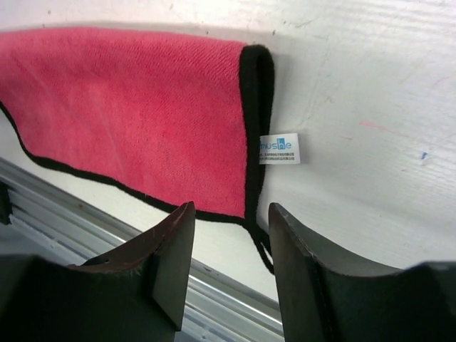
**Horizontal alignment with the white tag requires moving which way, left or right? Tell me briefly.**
Right, no doubt.

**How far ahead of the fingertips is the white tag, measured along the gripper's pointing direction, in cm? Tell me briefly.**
Roughly 5.5 centimetres ahead of the tips.

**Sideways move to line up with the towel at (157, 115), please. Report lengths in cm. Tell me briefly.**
Estimate: 5.9 centimetres to the left.

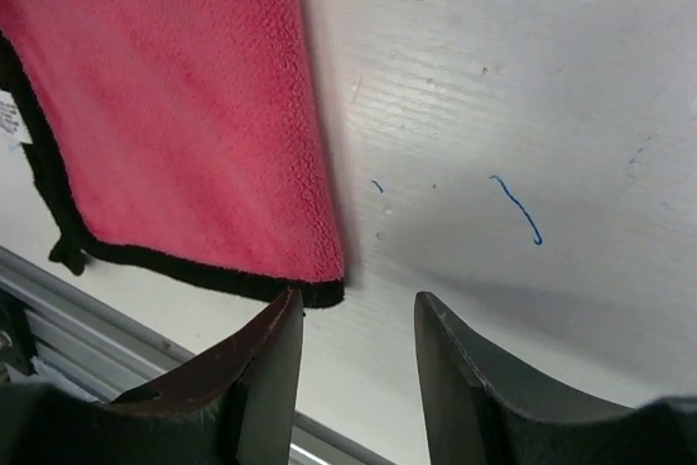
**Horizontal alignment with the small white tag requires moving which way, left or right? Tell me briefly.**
Left, no doubt.

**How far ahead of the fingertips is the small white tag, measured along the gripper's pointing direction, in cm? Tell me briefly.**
Roughly 9.6 centimetres ahead of the tips.

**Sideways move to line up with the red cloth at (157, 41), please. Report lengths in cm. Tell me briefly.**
Estimate: 6.4 centimetres to the left.

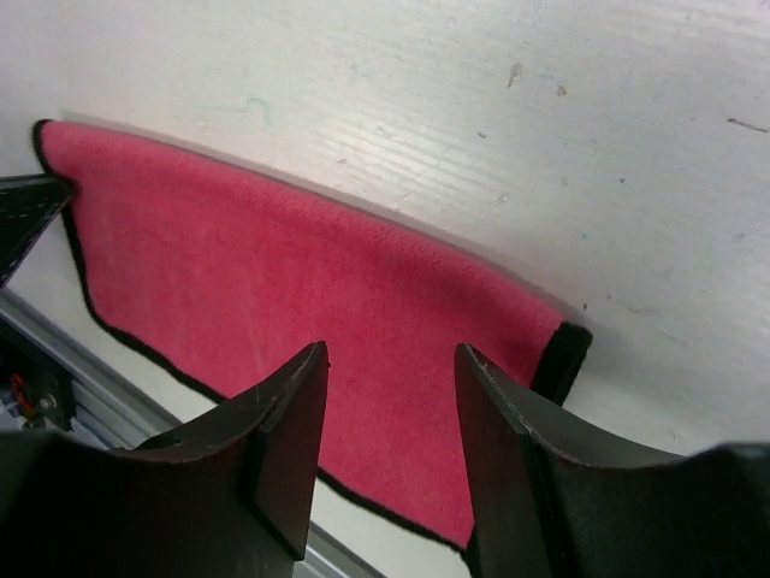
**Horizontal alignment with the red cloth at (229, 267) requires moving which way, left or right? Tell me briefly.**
Left, no doubt.

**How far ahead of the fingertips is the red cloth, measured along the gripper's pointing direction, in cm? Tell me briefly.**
Roughly 7.6 centimetres ahead of the tips.

